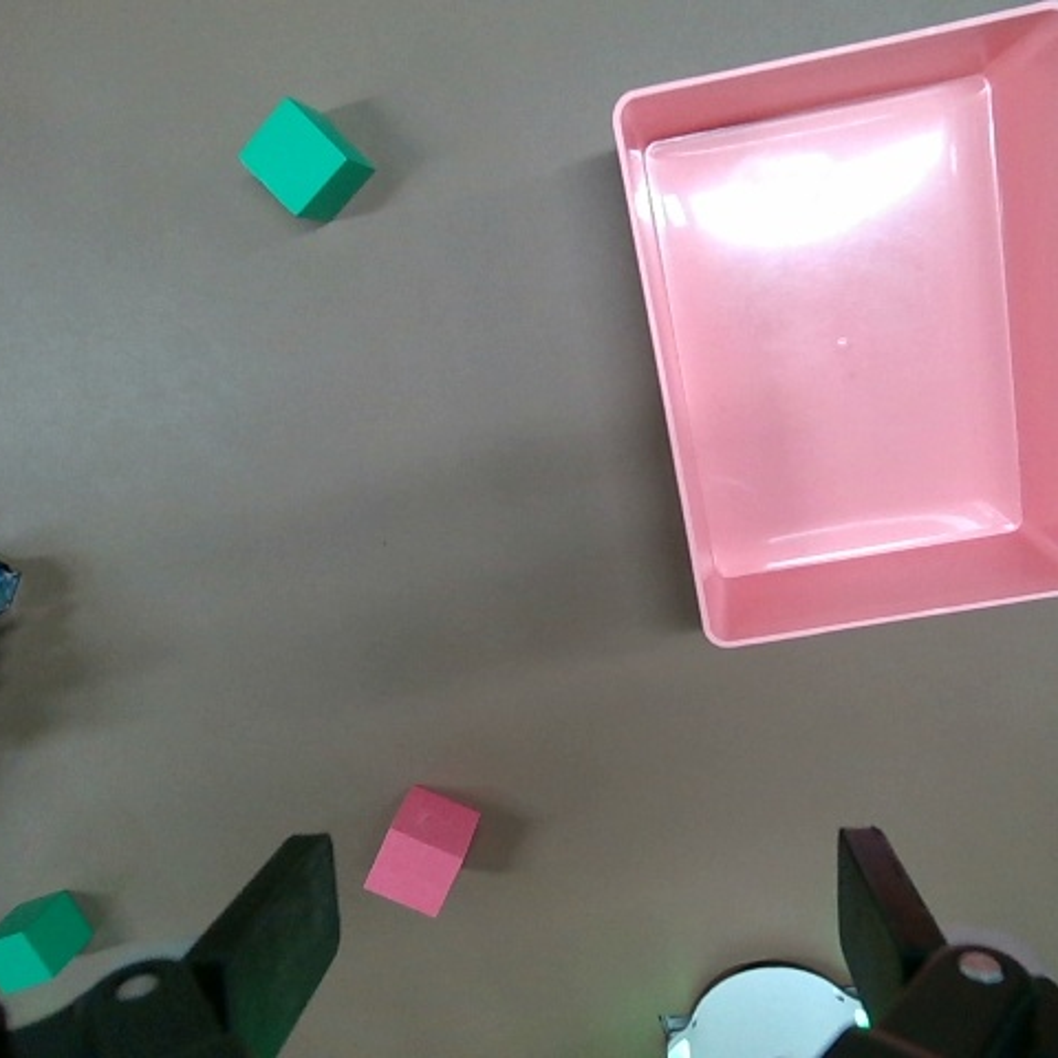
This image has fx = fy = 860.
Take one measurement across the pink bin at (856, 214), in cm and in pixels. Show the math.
Physical span: about 32.4 cm
Edges: (841, 50), (941, 612)
Span in pixels = sqrt((941 - 841)^2 + (612 - 50)^2) = 571 px
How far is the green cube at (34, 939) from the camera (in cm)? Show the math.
Physical span: about 6.7 cm
Edges: (14, 909), (56, 973)
Span in pixels = sqrt((56 - 14)^2 + (973 - 909)^2) = 77 px
Distance from the camera = focal length * physical span / span in pixels = 860 * 6.7 / 77 = 74.8 cm
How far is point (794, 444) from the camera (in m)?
0.594
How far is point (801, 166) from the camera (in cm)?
54.1
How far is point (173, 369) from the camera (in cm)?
59.9
